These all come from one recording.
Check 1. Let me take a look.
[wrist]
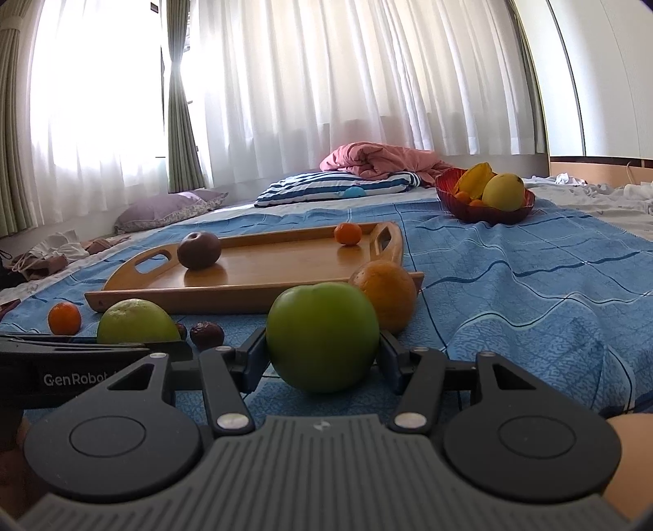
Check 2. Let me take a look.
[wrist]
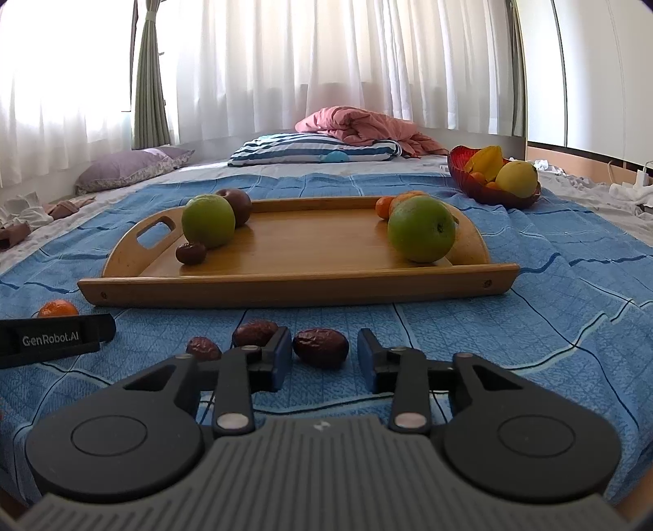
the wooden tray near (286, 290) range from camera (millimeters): 212
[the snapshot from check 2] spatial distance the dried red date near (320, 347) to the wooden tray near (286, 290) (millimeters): 78
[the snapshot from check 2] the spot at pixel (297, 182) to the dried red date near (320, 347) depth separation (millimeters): 512
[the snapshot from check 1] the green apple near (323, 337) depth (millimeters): 114
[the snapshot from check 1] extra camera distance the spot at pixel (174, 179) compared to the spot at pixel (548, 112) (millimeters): 466
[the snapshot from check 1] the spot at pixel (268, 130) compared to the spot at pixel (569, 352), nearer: spot at pixel (569, 352)
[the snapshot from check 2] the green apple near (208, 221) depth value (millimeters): 295
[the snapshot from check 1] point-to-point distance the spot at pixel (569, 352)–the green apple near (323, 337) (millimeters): 136
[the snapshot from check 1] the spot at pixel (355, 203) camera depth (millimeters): 993
